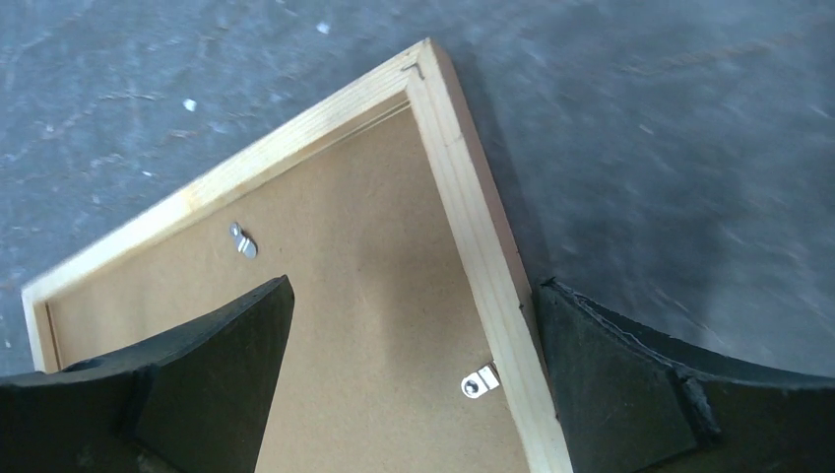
**Question:** Left of the end effector or right of it, where's the metal clip seen at (480,383)?
**Answer:** Right.

